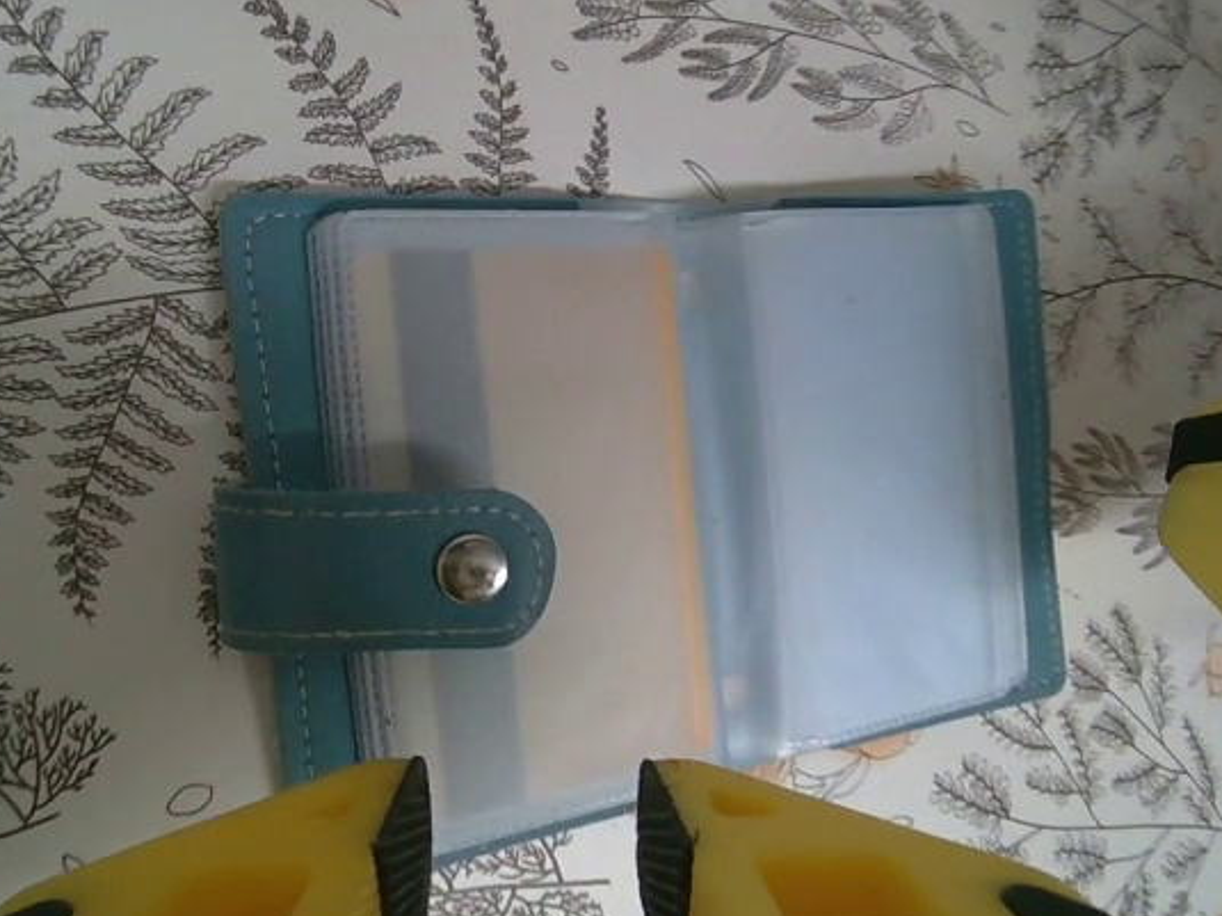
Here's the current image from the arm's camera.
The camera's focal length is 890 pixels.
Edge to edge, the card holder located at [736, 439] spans 9.1 centimeters.
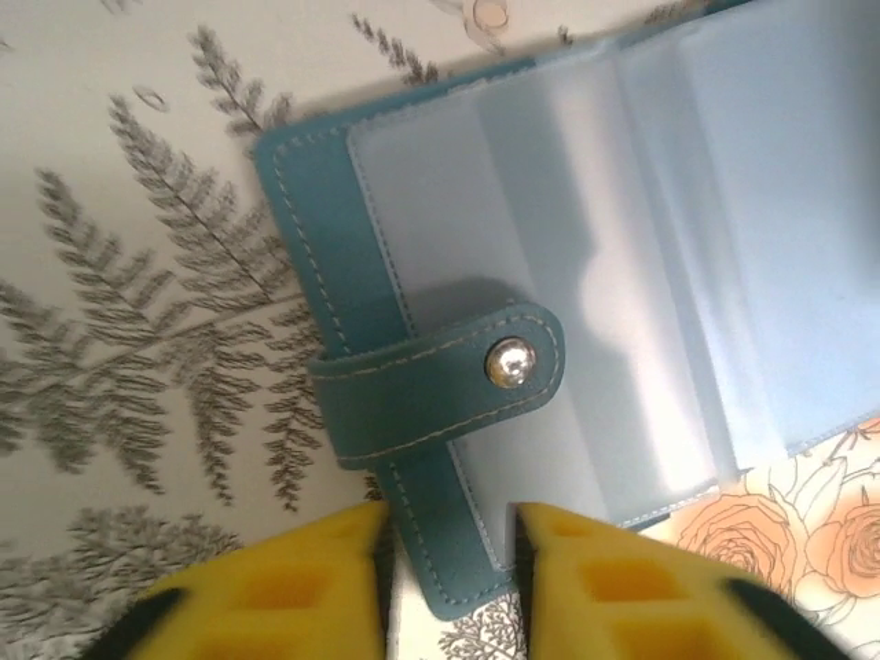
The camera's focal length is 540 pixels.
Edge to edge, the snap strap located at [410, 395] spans 2.0 centimeters.
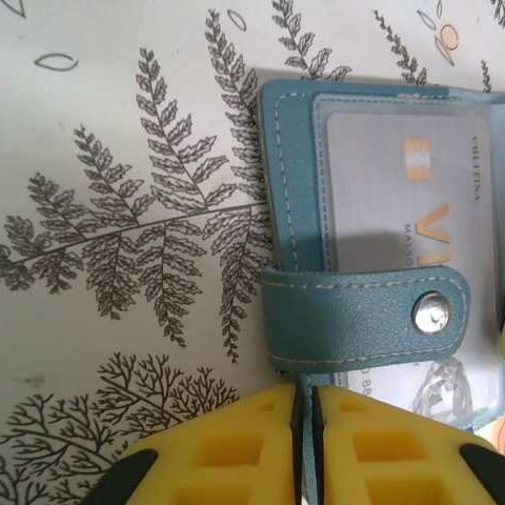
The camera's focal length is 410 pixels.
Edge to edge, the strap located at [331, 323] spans 2.0 centimeters.
